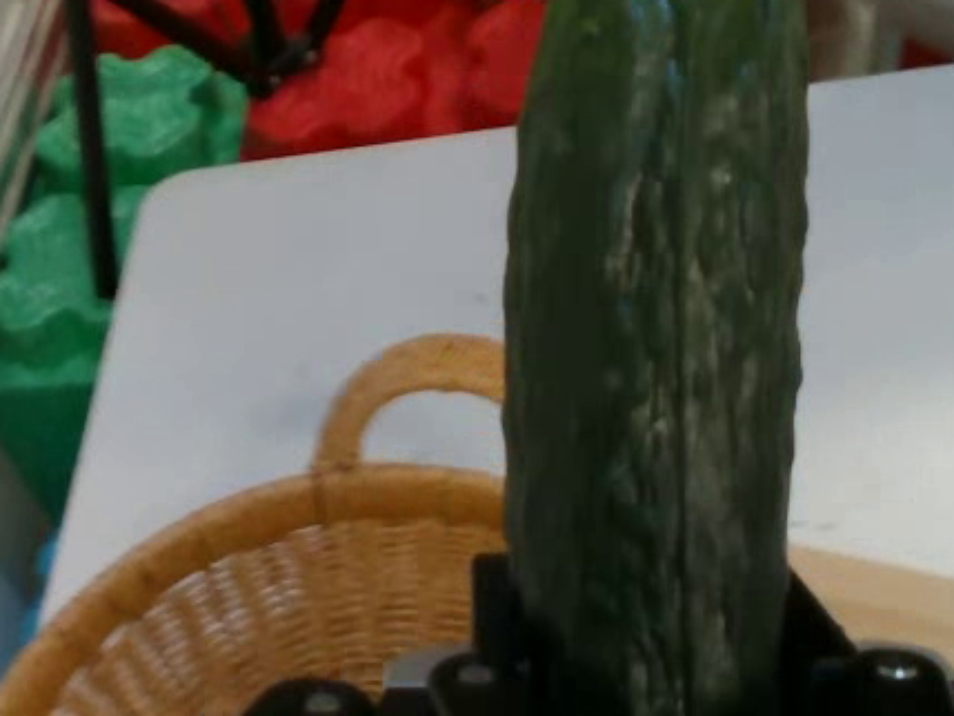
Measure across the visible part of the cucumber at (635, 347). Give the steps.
Physical size ≈ 3.1 cm
Edge pixels: (508, 345), (799, 351)
Apparent size = sqrt((799 - 508)^2 + (351 - 345)^2) = 291 px
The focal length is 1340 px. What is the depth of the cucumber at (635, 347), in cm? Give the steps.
Distance = focal length * physical size / apparent size = 1340 * 3.1 / 291 = 14.3 cm
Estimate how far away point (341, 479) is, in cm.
48.7
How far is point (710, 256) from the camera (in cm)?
13.8
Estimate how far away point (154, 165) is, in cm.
88.1
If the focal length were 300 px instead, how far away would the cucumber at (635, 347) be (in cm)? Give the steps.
Distance = focal length * physical size / apparent size = 300 * 3.1 / 291 = 3.2 cm
